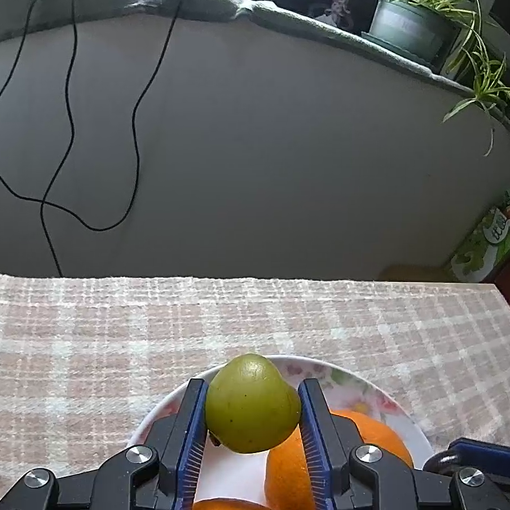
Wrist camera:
Turned upside down by a half turn, would the image show the potted plant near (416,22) in its right half?
=> no
When swapping the green fruit near (253,409) and the potted plant, which object travels toward the right of the frame: the green fruit near (253,409) or the potted plant?
=> the green fruit
If they were matching objects, which would take up fewer pixels in this wrist-camera shot, the potted plant or the green fruit near (253,409)?
=> the potted plant
Someone says the potted plant is farther from the camera than the green fruit near (253,409). Are they right?
=> yes
